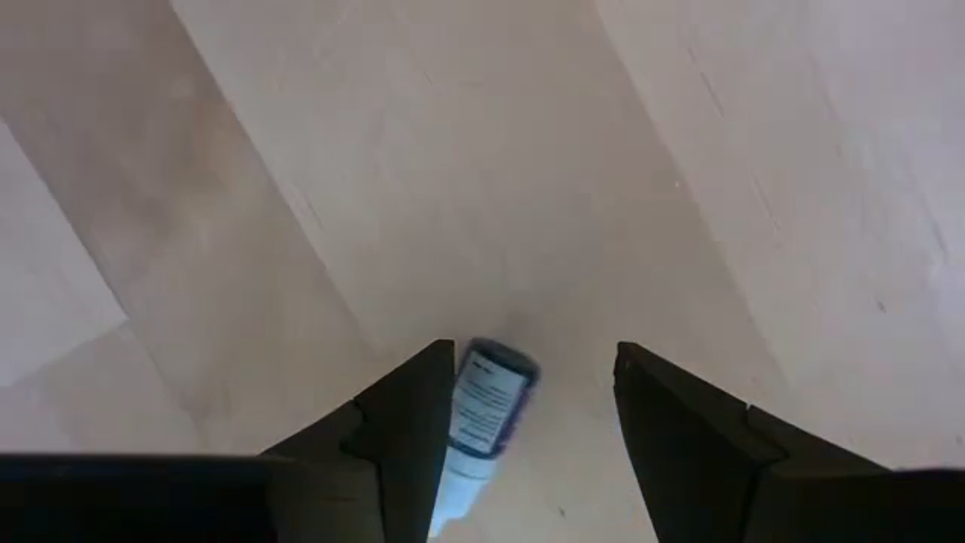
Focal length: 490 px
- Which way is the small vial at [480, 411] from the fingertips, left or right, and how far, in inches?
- left: 0.5 in
